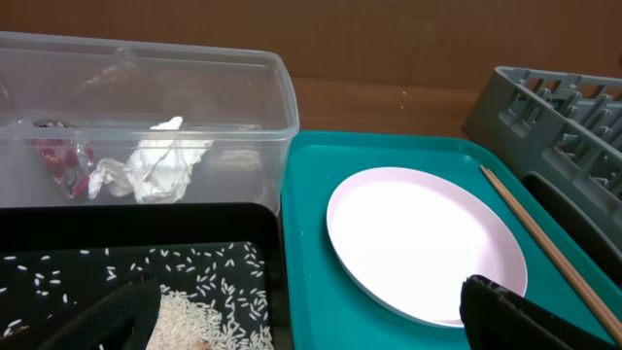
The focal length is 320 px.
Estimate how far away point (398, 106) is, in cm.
56.2
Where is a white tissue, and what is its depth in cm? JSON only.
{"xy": [154, 174], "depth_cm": 25.7}
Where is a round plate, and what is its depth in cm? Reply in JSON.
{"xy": [418, 234], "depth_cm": 32.1}
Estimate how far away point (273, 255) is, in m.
0.259
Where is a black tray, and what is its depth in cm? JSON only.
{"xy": [76, 227], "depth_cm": 24.6}
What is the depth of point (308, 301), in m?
0.253
